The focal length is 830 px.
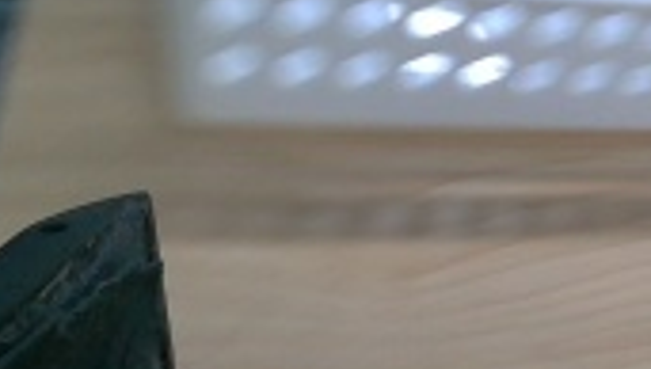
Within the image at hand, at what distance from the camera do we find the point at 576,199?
0.682 feet

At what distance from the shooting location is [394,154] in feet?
0.703

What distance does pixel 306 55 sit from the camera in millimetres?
199

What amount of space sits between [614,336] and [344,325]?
6.1 centimetres

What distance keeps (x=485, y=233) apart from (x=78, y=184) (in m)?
0.094

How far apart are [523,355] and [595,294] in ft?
0.088

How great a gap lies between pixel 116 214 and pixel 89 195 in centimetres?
11.7

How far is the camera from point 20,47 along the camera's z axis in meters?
0.232

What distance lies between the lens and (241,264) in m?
0.186

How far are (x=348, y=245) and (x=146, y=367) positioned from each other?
0.108 metres

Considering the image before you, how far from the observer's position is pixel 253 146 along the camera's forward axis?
0.213 m

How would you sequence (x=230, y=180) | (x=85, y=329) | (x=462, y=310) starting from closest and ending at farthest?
(x=85, y=329), (x=462, y=310), (x=230, y=180)

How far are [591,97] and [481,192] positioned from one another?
0.042 meters

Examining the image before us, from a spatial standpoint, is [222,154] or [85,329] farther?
[222,154]

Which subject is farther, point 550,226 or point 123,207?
point 550,226

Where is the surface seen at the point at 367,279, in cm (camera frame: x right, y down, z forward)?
(1.0, 2.1, 18.6)

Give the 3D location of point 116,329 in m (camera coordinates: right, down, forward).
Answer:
(-0.019, 0.014, 0.082)

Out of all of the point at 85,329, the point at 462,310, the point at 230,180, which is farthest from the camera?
the point at 230,180

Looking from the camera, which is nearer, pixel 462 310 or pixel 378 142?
pixel 462 310

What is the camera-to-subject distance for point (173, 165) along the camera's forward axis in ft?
0.675

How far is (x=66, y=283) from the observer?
7.6 centimetres

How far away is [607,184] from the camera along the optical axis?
0.213 m

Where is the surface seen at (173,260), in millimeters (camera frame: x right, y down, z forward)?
(-31, 17, 186)
